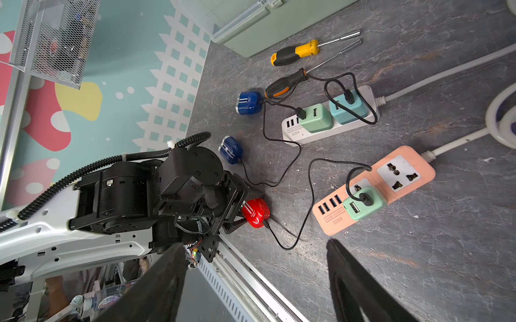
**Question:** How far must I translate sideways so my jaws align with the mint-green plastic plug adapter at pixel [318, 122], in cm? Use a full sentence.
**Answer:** Seen from the wrist camera, the mint-green plastic plug adapter at pixel [318, 122] is offset from the fingertips by 9.6 cm to the right.

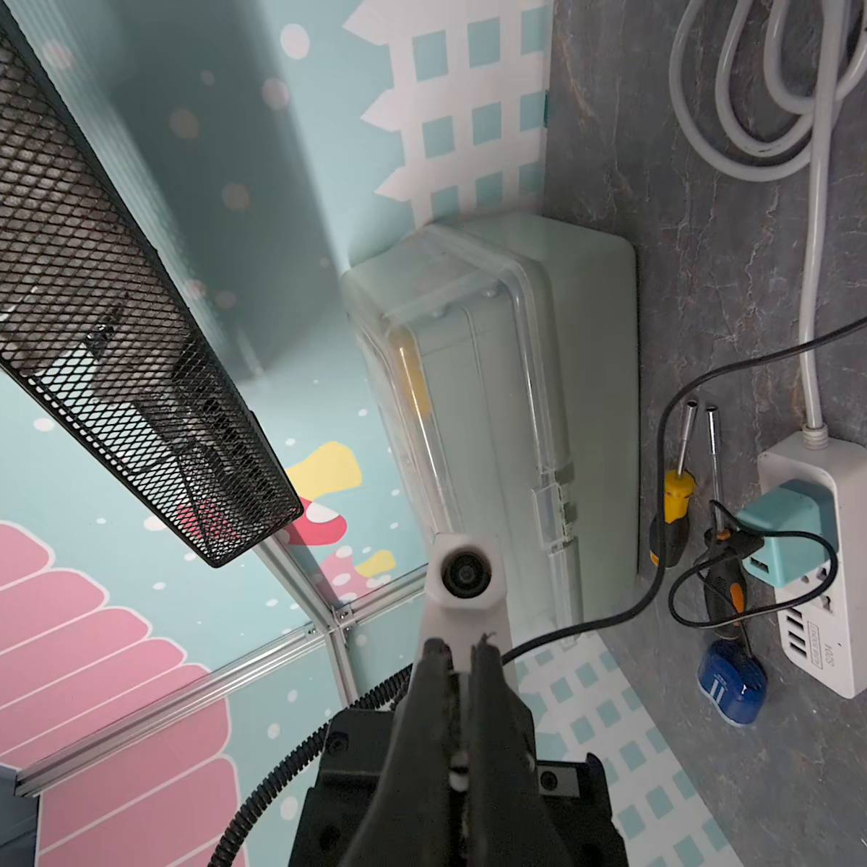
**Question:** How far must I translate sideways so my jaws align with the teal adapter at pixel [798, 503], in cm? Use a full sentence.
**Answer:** Seen from the wrist camera, the teal adapter at pixel [798, 503] is offset from the fingertips by 18.9 cm to the right.

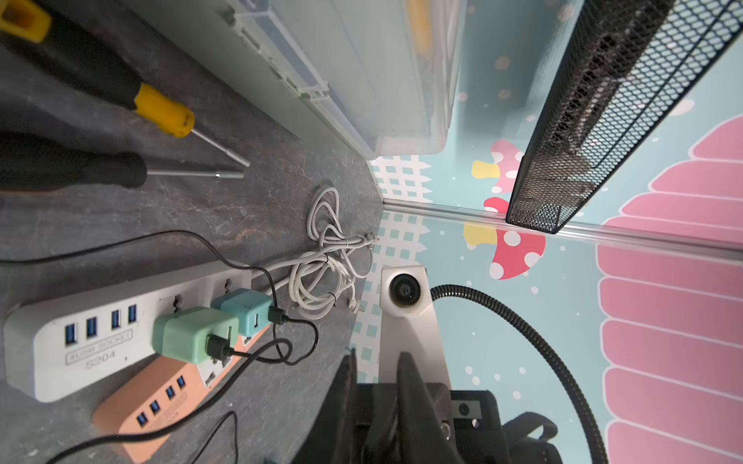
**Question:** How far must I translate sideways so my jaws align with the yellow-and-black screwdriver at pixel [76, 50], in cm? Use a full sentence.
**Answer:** Seen from the wrist camera, the yellow-and-black screwdriver at pixel [76, 50] is offset from the fingertips by 16.6 cm to the left.

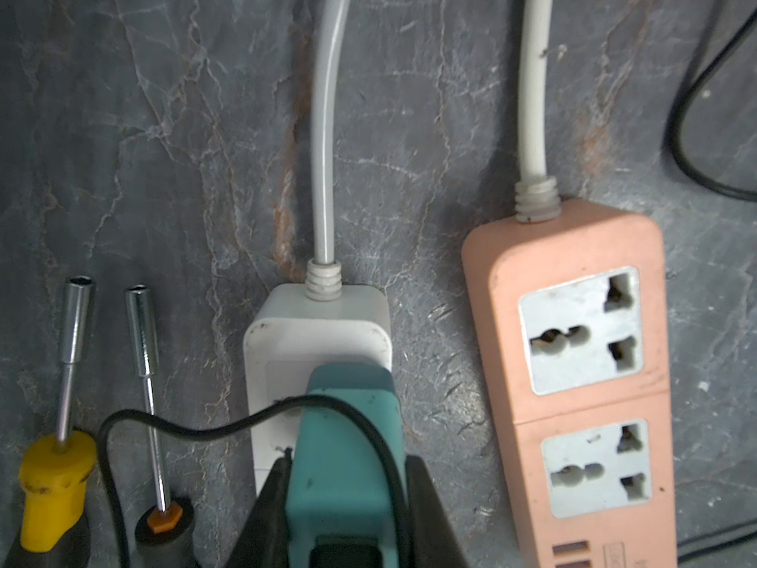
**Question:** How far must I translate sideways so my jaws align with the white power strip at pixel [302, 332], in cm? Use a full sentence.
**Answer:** Seen from the wrist camera, the white power strip at pixel [302, 332] is offset from the fingertips by 1.5 cm to the left.

